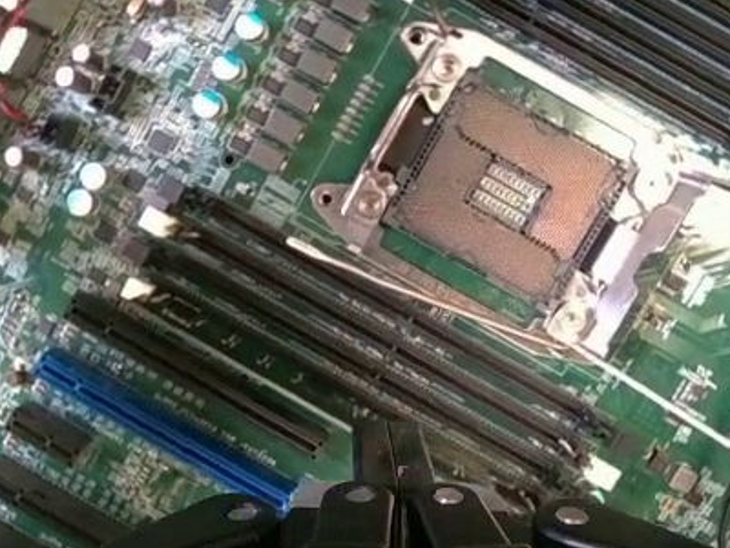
Prompt: Which is closest to the camera between the spot at 365,72 and the spot at 296,528?
Response: the spot at 296,528

Prompt: Which is closest to the camera between the spot at 179,530 and the spot at 584,31?
Response: the spot at 179,530

Prompt: Estimate the distance between the camera and the spot at 185,172. No need to be exact.
Response: 9 inches

Prompt: Guess how far the empty processor socket at 508,185 is from the lens. No need to be exact.
Response: 9 inches

